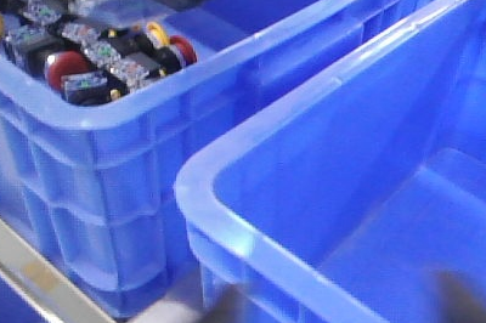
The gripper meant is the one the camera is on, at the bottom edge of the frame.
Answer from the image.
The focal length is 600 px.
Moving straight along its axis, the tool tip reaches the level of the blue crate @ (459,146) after 0.41 meters.
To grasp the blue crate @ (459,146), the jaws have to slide right.
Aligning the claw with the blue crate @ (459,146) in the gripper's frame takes 0.11 meters to the right and 0.11 meters down.
